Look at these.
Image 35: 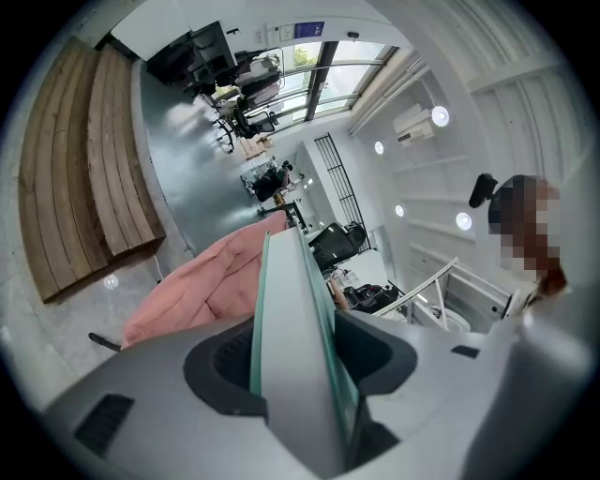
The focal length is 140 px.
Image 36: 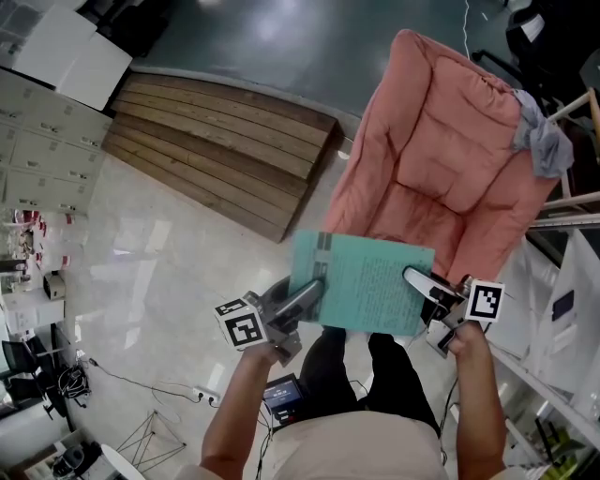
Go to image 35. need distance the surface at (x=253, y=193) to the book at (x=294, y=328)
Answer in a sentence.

Between the surface at (x=253, y=193) and the book at (x=294, y=328), the distance is 3.16 meters.

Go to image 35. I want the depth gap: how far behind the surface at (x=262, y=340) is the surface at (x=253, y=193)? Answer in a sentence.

Along the optical axis, the surface at (x=253, y=193) is offset behind the surface at (x=262, y=340) by 2.79 meters.

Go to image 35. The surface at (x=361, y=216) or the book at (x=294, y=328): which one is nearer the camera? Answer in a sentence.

Weighing the surface at (x=361, y=216) against the book at (x=294, y=328) for camera distance, the nearer is the book at (x=294, y=328).

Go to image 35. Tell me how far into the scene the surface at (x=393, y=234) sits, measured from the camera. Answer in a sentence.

Measured from the camera, the surface at (x=393, y=234) is 6.05 meters away.

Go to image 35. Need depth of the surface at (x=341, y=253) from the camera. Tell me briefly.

The surface at (x=341, y=253) sits 1.32 meters from the camera.

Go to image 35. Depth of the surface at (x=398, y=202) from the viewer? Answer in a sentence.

The surface at (x=398, y=202) has a depth from the camera of 5.28 meters.

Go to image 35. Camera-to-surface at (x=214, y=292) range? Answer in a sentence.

The camera sees the surface at (x=214, y=292) at a depth of 0.54 meters.

